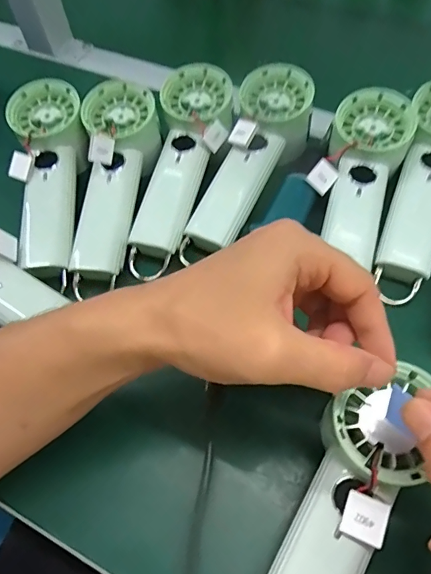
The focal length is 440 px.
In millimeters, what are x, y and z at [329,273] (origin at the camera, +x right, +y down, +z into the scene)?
(54, -6, 207)

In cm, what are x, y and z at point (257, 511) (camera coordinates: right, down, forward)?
(2.5, 13.6, 26.4)

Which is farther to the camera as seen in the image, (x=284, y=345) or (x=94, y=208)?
(x=94, y=208)

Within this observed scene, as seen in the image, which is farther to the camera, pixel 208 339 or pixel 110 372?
pixel 110 372

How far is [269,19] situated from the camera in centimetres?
85.4

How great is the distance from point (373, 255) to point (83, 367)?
0.230 m

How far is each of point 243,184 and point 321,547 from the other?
0.261m

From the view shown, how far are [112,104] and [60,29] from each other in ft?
0.670

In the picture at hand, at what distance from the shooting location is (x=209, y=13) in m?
0.894

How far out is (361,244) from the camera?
33.2 centimetres

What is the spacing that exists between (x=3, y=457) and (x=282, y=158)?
31.3 cm

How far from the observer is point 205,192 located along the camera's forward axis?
0.365 meters

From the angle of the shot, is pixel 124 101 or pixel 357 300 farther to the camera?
pixel 124 101

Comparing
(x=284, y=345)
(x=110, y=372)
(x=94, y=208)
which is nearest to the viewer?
(x=284, y=345)

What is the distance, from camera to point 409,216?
0.339 metres

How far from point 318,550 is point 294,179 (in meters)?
0.260

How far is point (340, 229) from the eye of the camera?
333 mm

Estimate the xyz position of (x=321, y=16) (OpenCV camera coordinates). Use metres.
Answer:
(0.190, -0.485, 0.781)

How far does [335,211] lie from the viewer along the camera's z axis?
0.342 m

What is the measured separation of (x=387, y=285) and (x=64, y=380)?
243mm

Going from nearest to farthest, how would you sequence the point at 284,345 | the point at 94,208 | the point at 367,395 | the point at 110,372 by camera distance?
the point at 284,345, the point at 110,372, the point at 367,395, the point at 94,208

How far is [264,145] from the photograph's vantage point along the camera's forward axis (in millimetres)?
366

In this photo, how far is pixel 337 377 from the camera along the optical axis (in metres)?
0.187
